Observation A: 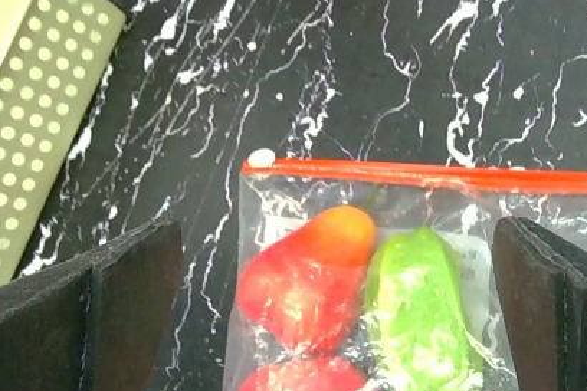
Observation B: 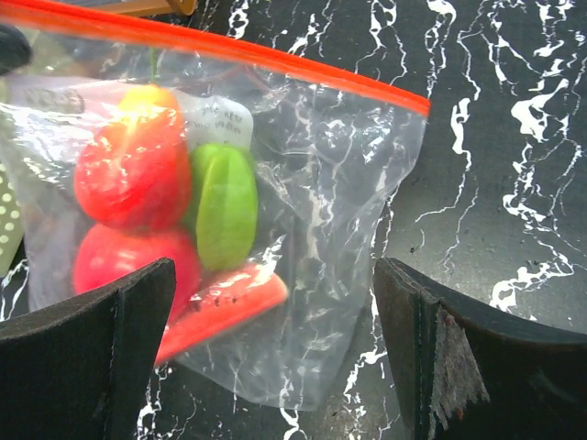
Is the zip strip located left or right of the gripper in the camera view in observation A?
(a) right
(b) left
a
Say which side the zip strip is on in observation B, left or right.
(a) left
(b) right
a
